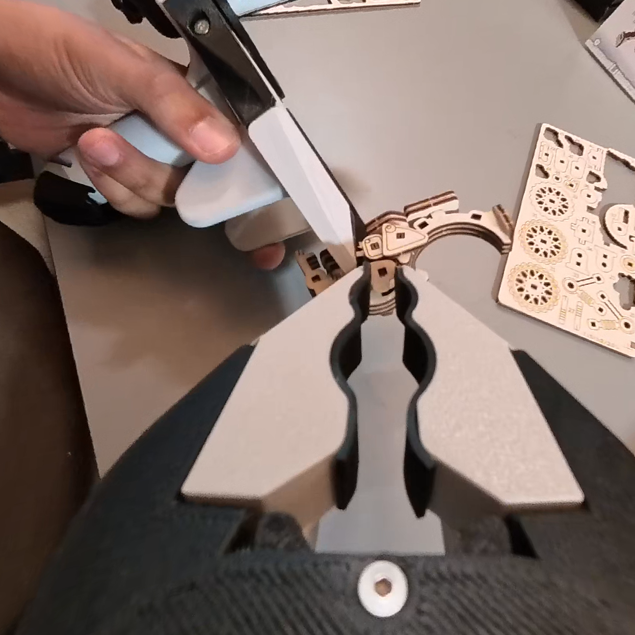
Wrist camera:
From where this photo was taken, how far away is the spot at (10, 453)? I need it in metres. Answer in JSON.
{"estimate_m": 0.207}
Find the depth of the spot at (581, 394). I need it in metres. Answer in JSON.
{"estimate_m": 0.209}
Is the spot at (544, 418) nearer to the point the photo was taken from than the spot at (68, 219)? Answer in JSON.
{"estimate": true}
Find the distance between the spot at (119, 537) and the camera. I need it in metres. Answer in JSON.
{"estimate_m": 0.065}
